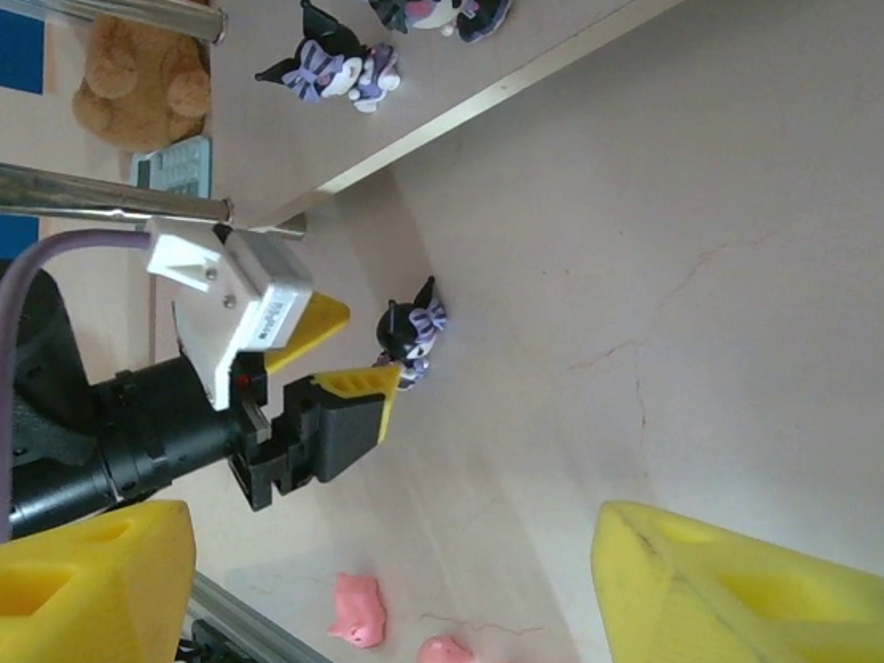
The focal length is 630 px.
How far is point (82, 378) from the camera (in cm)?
24.9
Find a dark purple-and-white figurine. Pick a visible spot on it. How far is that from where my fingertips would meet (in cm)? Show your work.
Where the fingertips would meet: pixel (394, 531), depth ≈ 9.4 cm
Dark purple-and-white figurine: pixel (408, 332), depth ≈ 36.6 cm
Ahead = object depth − fingertip depth = 36.6 − 9.4 = 27.2 cm
Right of the fingertips ≈ 1.2 cm
Down from the fingertips ≈ -1.9 cm
Straight-line distance = √(ahead² + right² + down²) = √(27.2² + 1.2² + (-1.9)²) = 27.3 cm
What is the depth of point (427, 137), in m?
0.315
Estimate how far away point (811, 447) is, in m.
0.223
